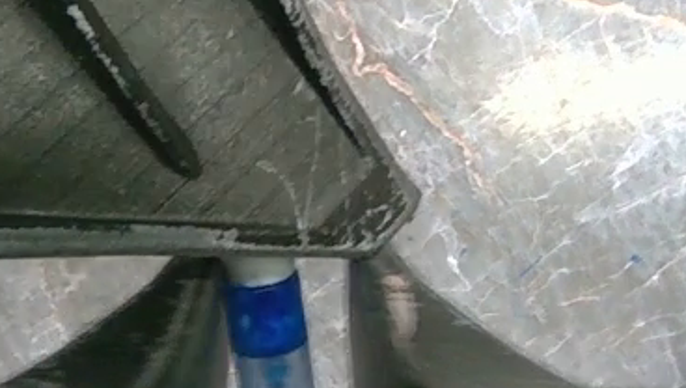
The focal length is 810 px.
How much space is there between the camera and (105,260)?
29.7 centimetres

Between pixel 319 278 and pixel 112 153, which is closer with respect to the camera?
pixel 112 153

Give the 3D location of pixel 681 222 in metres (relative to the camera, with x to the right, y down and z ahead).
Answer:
(0.117, 0.010, 0.289)

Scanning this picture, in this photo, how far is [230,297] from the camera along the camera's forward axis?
117 millimetres

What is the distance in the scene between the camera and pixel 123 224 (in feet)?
0.310

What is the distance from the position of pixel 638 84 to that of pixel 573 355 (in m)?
0.101

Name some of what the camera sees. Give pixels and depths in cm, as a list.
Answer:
- blue collar (265, 314): 11.6 cm

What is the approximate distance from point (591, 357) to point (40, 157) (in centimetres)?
25.6

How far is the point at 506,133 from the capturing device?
281 millimetres

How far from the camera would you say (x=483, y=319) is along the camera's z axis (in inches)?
11.83

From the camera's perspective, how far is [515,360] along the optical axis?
87mm

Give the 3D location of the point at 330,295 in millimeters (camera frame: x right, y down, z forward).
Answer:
(-5, 37, 299)

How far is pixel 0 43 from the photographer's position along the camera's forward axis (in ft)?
0.278

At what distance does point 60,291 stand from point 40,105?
230mm

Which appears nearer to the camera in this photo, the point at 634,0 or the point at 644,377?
the point at 634,0

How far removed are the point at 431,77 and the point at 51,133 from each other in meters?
0.200

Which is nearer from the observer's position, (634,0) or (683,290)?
(634,0)

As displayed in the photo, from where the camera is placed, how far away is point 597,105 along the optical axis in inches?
10.94
